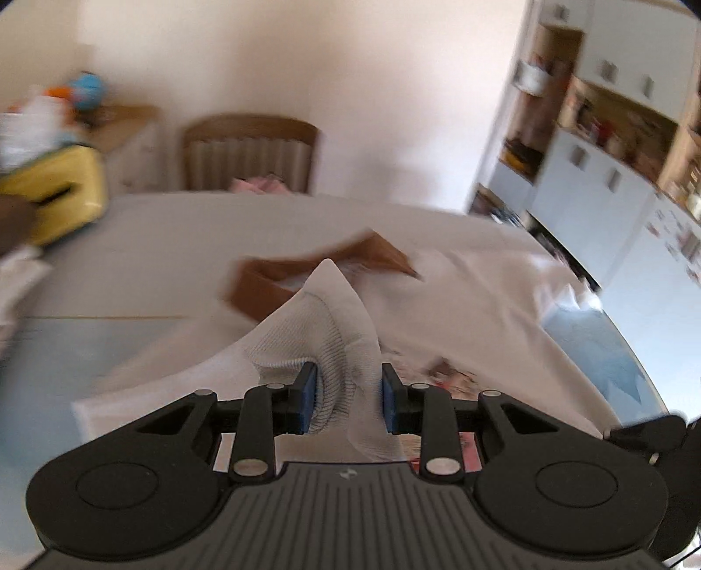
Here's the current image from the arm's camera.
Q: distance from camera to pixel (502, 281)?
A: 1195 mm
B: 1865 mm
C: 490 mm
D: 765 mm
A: C
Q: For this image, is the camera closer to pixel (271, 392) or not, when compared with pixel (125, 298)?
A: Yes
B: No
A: A
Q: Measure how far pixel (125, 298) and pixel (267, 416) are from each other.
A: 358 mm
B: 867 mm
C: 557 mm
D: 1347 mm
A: A
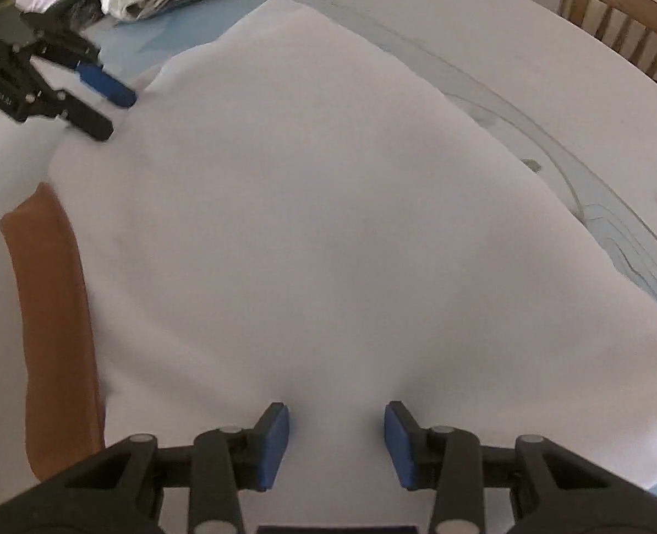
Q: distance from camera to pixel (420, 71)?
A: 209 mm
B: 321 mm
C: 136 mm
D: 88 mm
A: B
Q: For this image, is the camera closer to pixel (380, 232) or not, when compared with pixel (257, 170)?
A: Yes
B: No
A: A
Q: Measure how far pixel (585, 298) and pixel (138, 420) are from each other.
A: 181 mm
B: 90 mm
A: A
